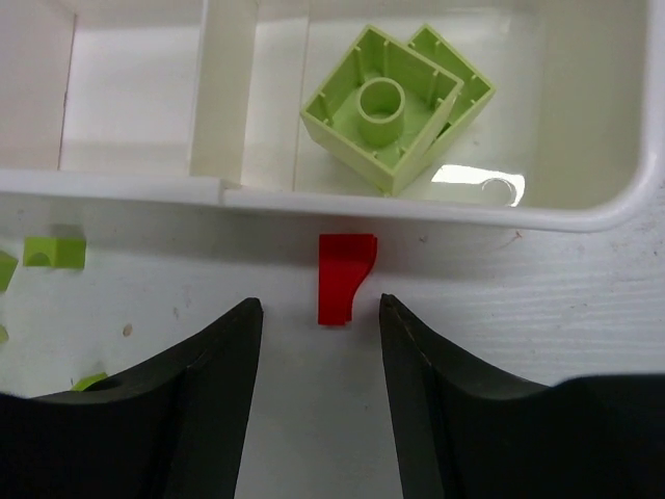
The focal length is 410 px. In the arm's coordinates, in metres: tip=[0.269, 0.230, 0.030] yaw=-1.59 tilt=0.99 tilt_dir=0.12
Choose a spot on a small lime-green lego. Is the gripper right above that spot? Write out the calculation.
Small lime-green lego: at (43, 252)
Going straight down, the gripper lands at: (320, 305)
Error right in the picture ~ -0.114 m
Error up in the picture ~ 0.022 m
Picture right, in the arm's axes = (cos(yaw), sin(yaw)) = (cos(-1.59), sin(-1.59)) = (-0.019, -1.000)
Picture up, in the arm's axes = (-sin(yaw), cos(yaw)) = (1.000, -0.019)
Move = error right * picture right + error up * picture up = -0.114 * (-0.019, -1.000) + 0.022 * (1.000, -0.019) = (0.024, 0.114) m
New position = tip + move = (0.269, 0.230) + (0.024, 0.114) = (0.293, 0.344) m
Length of the move = sqrt(0.024**2 + 0.114**2) = 0.116 m
Lined up (within 0.02 m)? 0.116 >= 0.02, so no
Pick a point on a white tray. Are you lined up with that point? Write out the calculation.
White tray: at (135, 99)
Going straight down, the gripper lands at: (320, 305)
Error right in the picture ~ -0.081 m
Error up in the picture ~ 0.087 m
Picture right, in the arm's axes = (cos(yaw), sin(yaw)) = (cos(-1.59), sin(-1.59)) = (-0.019, -1.000)
Picture up, in the arm's axes = (-sin(yaw), cos(yaw)) = (1.000, -0.019)
Move = error right * picture right + error up * picture up = -0.081 * (-0.019, -1.000) + 0.087 * (1.000, -0.019) = (0.089, 0.079) m
New position = tip + move = (0.269, 0.230) + (0.089, 0.079) = (0.358, 0.309) m
Length of the move = sqrt(0.089**2 + 0.079**2) = 0.119 m
Lined up (within 0.02 m)? 0.119 >= 0.02, so no
